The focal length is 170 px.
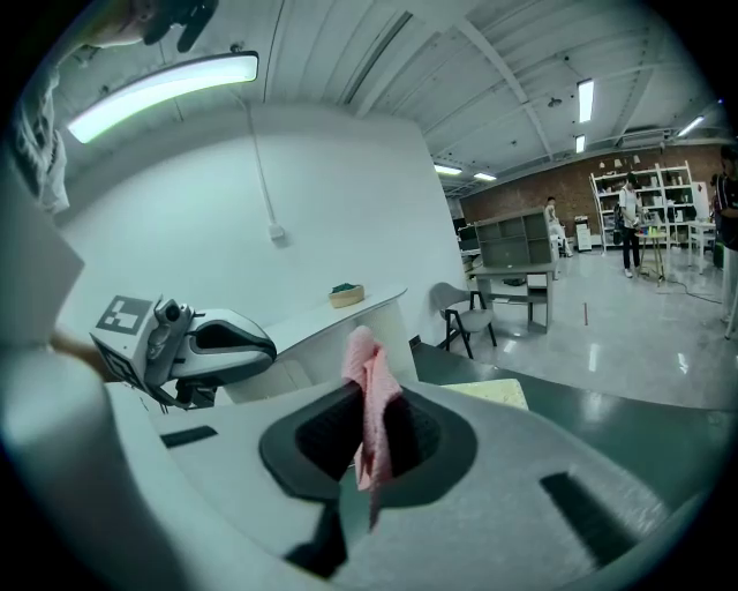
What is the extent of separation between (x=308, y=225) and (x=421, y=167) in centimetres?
153.1

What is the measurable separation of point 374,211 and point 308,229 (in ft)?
1.978

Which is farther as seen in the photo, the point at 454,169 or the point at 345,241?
the point at 454,169

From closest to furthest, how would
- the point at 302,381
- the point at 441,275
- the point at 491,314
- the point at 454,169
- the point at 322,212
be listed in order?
the point at 302,381 → the point at 322,212 → the point at 491,314 → the point at 441,275 → the point at 454,169

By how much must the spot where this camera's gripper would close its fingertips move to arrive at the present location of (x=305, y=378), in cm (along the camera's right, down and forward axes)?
(-33.7, 40.1, 70.7)

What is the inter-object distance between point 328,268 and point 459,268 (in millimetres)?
1673

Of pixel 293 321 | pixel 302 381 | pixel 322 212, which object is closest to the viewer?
pixel 302 381

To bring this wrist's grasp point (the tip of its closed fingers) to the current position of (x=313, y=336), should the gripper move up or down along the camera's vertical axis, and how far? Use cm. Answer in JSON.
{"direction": "down", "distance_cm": 14.0}

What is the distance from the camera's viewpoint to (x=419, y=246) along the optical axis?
5.623 feet

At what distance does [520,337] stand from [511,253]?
1030 mm

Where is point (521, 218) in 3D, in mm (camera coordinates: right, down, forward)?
(1690, -809, 1501)

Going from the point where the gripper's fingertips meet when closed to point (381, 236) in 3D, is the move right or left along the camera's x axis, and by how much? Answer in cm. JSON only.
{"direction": "right", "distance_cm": 9.4}

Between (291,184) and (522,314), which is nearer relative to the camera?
(291,184)

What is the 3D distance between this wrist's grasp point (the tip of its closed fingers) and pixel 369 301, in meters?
0.815

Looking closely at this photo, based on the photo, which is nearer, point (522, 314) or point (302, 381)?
point (302, 381)

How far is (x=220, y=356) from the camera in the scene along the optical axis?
130mm

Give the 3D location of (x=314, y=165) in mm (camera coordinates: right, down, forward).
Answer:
(-456, -1001, 1175)

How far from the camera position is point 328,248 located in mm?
1264

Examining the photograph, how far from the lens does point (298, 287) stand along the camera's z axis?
1168 mm

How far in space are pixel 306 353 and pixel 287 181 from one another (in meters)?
1.283

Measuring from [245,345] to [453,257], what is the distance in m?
2.238

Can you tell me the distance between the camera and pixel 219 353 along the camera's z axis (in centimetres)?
13.2

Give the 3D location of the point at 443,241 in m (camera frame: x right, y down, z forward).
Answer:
(0.847, -0.575, 1.910)

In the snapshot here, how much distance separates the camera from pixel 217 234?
2.914 ft

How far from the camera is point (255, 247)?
1.020m

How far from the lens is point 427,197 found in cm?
177.6

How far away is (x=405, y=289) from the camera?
0.959m
